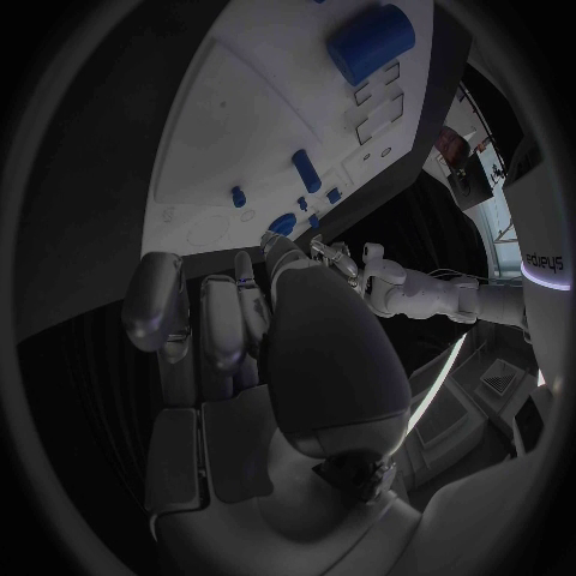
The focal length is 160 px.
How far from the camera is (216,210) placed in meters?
0.185

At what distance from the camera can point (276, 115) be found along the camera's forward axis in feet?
0.325

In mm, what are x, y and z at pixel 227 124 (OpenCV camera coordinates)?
(-40, -92, 87)

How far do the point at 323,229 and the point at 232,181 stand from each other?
47.0cm

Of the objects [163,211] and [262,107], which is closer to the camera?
[262,107]

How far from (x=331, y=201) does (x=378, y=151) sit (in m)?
0.116

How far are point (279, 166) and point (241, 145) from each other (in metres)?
0.054

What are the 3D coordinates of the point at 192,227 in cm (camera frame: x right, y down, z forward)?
(-11.8, -6.2, 18.4)

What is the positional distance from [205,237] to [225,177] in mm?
113

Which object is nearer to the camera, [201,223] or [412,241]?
[201,223]

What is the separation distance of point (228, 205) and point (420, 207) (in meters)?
1.406

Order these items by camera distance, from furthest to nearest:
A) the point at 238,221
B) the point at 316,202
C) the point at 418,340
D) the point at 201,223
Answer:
the point at 418,340 > the point at 316,202 > the point at 238,221 > the point at 201,223

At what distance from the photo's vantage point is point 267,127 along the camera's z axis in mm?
105

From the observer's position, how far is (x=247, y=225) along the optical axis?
262 millimetres

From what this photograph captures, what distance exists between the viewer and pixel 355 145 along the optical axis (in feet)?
0.626

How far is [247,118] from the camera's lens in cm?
9.0

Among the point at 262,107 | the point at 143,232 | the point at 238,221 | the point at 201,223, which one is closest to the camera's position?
the point at 262,107

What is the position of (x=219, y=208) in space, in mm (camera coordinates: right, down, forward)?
(-81, -80, 183)

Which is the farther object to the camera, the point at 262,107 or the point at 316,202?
the point at 316,202

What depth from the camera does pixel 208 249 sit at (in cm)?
25.5

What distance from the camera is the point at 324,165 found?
8.20 inches

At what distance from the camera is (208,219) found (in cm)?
18.9

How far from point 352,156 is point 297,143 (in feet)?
0.417
